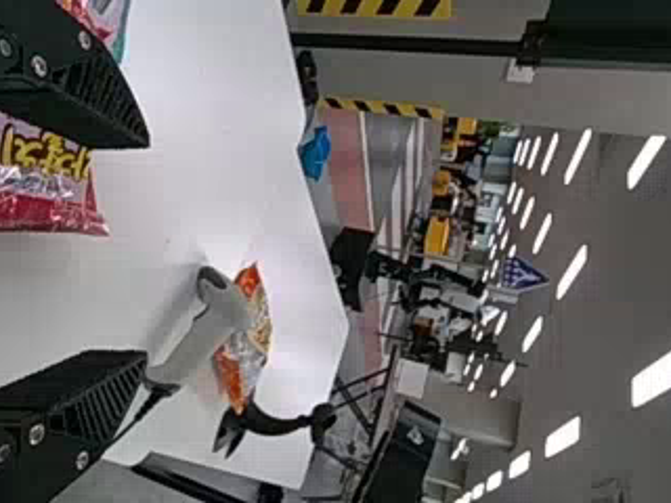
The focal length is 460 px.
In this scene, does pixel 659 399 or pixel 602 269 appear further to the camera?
pixel 602 269

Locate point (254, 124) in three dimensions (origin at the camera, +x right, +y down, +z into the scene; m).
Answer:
(-0.116, -0.182, 0.643)

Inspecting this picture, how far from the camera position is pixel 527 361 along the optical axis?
292.61 inches

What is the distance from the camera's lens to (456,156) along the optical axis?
908.1 cm

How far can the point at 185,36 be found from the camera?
1.512 ft

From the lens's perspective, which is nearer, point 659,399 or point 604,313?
point 659,399

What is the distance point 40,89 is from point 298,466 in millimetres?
1384

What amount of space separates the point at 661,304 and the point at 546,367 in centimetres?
282.5

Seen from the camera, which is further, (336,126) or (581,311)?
(581,311)

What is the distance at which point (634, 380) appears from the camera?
399.0 centimetres

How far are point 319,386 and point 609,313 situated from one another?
4655mm

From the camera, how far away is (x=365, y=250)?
12.170ft

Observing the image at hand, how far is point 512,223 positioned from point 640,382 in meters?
6.258

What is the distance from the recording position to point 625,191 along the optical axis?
5386 millimetres

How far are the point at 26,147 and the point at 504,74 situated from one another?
7.768ft

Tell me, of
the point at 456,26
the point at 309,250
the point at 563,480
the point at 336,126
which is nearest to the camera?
the point at 309,250

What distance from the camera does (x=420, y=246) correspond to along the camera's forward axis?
8.613m

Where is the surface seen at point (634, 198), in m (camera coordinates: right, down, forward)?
(3.214, -0.579, 5.089)

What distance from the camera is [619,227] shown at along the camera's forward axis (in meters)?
5.309

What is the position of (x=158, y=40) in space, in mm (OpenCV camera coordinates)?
(-171, -203, 425)

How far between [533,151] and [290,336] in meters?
9.619

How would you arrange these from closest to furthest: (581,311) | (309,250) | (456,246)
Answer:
(309,250) → (581,311) → (456,246)

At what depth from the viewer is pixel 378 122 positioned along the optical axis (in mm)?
4411
